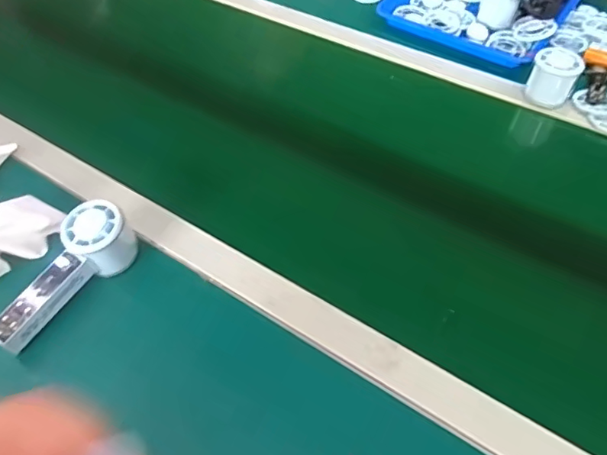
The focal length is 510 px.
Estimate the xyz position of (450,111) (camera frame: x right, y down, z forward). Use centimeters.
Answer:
(35.2, -28.0, 122.9)

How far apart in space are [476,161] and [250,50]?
1.976ft

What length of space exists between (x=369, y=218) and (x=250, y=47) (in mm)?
523

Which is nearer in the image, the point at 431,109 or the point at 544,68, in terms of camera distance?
the point at 544,68

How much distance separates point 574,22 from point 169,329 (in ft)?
2.40

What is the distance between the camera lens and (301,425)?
0.56 metres

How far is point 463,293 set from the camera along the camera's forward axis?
126.4 cm

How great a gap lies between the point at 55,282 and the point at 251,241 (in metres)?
0.77

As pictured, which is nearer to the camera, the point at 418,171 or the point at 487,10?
the point at 487,10

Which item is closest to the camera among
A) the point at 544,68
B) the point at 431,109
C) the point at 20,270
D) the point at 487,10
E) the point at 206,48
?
the point at 20,270

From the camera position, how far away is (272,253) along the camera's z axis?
1.26 m

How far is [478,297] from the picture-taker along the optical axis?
1254 mm

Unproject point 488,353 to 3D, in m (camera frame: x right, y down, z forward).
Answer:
(0.425, 0.285, 1.236)

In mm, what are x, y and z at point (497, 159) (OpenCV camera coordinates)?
(453, -163, 1214)

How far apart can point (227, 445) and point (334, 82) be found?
2.759ft

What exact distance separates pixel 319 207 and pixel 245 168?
216 mm

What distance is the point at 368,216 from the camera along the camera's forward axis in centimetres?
129.3

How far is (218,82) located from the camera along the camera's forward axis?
1.00 meters

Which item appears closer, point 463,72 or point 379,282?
point 463,72

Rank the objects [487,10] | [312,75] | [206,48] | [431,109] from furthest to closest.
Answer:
[431,109] → [312,75] → [206,48] → [487,10]

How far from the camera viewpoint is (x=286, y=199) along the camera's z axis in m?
1.23

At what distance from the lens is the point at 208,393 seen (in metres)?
0.54

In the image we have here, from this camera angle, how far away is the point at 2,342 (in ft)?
1.46
